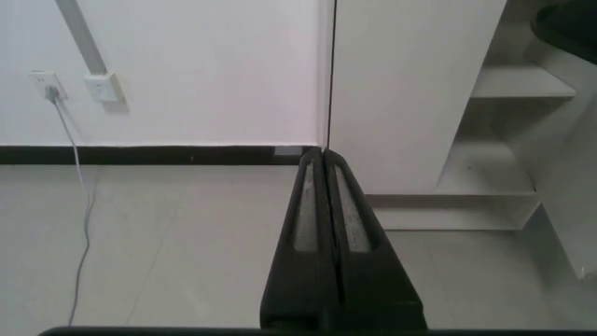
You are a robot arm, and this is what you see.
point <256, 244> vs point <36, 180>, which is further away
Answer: point <36, 180>
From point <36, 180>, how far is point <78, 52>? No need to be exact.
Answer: 38 cm
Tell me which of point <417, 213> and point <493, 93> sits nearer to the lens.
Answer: point <493, 93>
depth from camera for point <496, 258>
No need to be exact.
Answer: 64 cm
